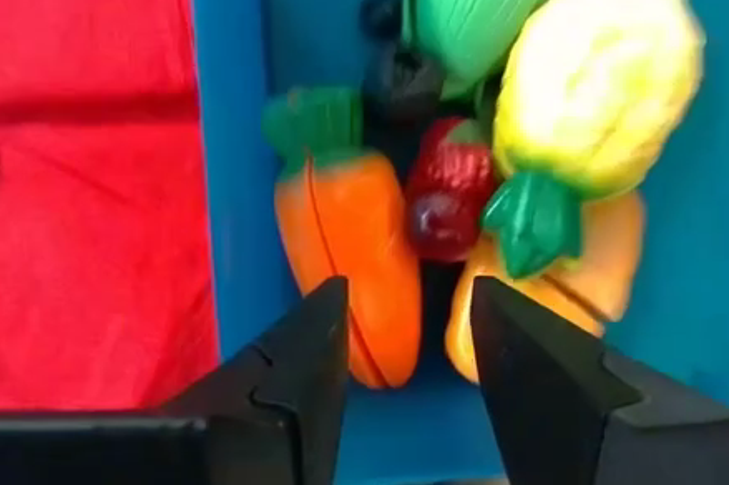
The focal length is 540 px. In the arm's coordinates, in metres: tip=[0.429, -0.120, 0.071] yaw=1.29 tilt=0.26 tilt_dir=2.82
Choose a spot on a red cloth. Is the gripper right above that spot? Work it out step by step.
Red cloth: at (25, 271)
Spot straight below the gripper: (405, 265)
Error right in the image: about -0.129 m
Error up in the image: about -0.008 m
Image right, in the arm's axes = (cos(yaw), sin(yaw)) = (cos(1.29), sin(1.29)) = (0.277, 0.961)
Image up, in the arm's axes = (-sin(yaw), cos(yaw)) = (-0.961, 0.277)
Move = error right * image right + error up * image up = -0.129 * (0.277, 0.961) + (-0.008) * (-0.961, 0.277) = (-0.028, -0.126) m
New position = tip + move = (0.429, -0.120) + (-0.028, -0.126) = (0.401, -0.246) m
Length of the move = sqrt((-0.028)^2 + (-0.126)^2) = 0.129 m
Lined up (within 0.02 m)? 0.129 >= 0.02, so no
